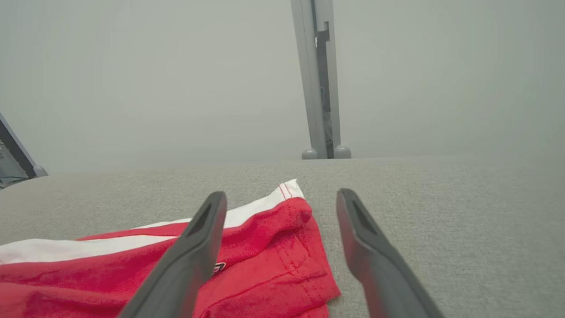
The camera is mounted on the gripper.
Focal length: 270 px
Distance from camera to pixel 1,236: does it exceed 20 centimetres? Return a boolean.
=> True
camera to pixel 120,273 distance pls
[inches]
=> 7.3 inches.
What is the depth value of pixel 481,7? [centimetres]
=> 45.9 centimetres.
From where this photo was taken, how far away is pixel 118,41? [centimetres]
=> 62.9 centimetres.
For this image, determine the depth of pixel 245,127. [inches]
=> 26.4 inches.
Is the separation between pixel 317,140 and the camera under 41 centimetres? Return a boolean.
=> False
